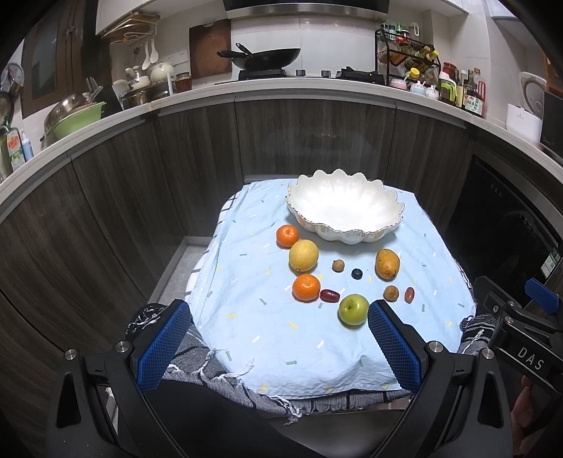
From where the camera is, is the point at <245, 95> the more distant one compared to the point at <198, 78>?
No.
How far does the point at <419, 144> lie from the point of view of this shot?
Approx. 66.8 centimeters.
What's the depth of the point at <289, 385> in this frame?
Approx. 24.7 centimeters.
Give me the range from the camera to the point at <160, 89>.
Approx. 91.3 centimeters.
